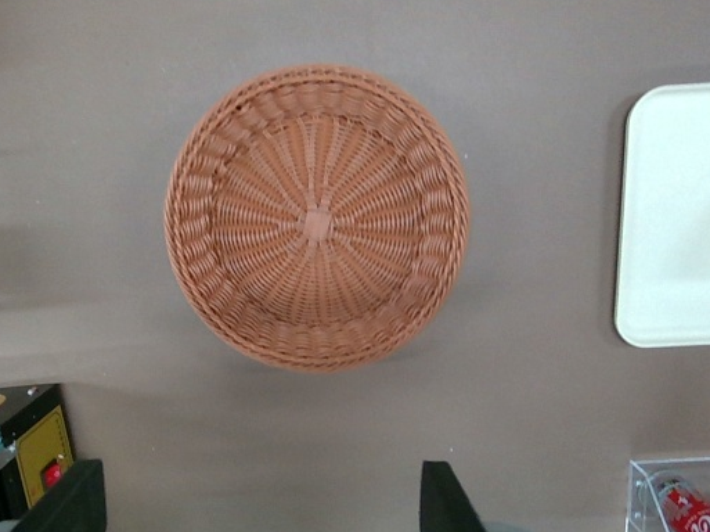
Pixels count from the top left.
* **the round reddish-brown wicker basket at 317,207 side relative to gripper (left/right):** right
* **TCP to the round reddish-brown wicker basket at 317,207 along tool axis:** 409 millimeters
* **Aim at the round reddish-brown wicker basket at 317,207 image vertical direction:** up
